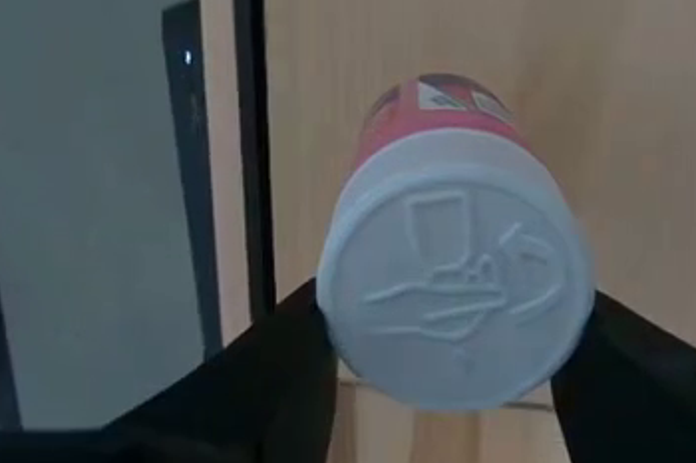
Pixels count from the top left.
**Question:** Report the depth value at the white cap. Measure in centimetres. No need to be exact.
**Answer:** Measured from the camera, the white cap is 8 cm away.

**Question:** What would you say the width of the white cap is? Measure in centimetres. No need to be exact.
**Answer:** The white cap is approximately 4 cm in width.

